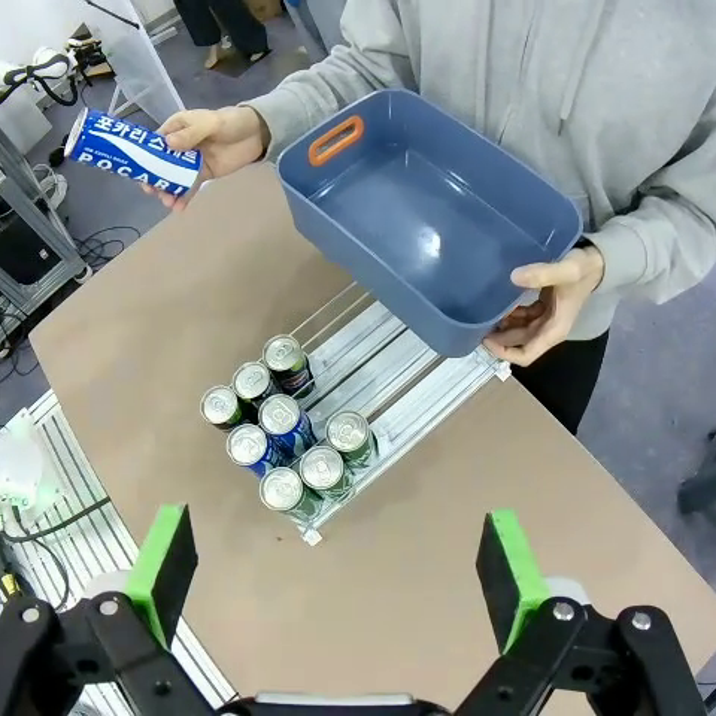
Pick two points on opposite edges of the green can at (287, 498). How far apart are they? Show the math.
Actual span ≈ 4.6 cm
Endpoints: (275, 511), (302, 483)
Span in the image = sqrt((302 - 275)^2 + (511 - 483)^2) = 39 px
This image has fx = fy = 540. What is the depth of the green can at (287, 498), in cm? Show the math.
Distance = focal length * actual span / span in the image = 540 * 4.6 / 39 = 63.7 cm
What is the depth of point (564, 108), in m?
0.450
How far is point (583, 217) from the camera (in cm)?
54.7
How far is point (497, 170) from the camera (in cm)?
52.7
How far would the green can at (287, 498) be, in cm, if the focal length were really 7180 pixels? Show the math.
Distance = focal length * actual span / span in the image = 7180 * 4.6 / 39 = 846.9 cm
